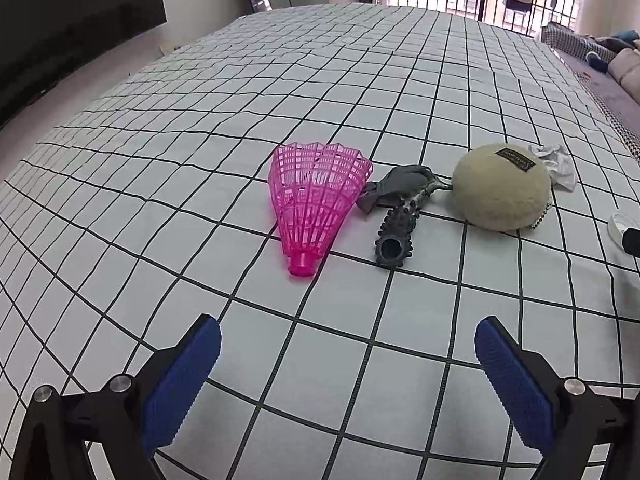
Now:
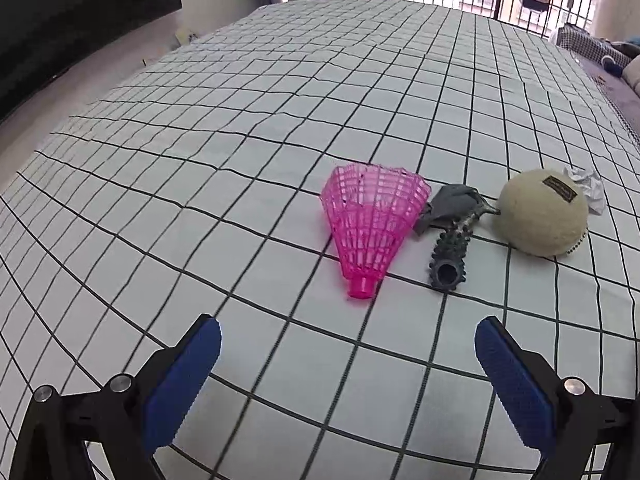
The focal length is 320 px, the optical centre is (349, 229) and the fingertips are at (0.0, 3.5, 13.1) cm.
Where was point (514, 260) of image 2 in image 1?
[470, 236]
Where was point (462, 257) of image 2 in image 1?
[409, 232]
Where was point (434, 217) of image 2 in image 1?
[380, 194]
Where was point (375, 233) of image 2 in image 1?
[311, 208]
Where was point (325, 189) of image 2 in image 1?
[270, 172]
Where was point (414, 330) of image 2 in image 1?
[356, 306]
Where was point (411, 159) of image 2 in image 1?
[367, 145]
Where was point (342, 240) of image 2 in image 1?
[281, 218]
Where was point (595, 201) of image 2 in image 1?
[563, 176]
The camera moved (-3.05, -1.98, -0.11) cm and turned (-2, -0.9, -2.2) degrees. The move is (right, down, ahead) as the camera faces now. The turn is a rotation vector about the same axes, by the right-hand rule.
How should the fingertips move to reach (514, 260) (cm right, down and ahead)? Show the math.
In image 1: (470, 236)
Lens distortion: too large to triangulate
Depth by eye ≈ 19.4 cm
Right of the camera ≈ 11.1 cm
Down from the camera ≈ 2.1 cm
From the fingertips = (right, down, depth) − fingertips = (11.1, 2.1, 19.4) − (0.0, 3.5, 13.1) = (11.1, -1.4, 6.3) cm
Is that point where the fingertips would close? no
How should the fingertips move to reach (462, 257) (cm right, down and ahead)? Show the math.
In image 1: (409, 232)
Lens distortion: too large to triangulate
Depth by eye ≈ 18.2 cm
Right of the camera ≈ 6.8 cm
Down from the camera ≈ 1.7 cm
From the fingertips = (right, down, depth) − fingertips = (6.8, 1.7, 18.2) − (0.0, 3.5, 13.1) = (6.8, -1.8, 5.1) cm
Is that point where the fingertips would close? no
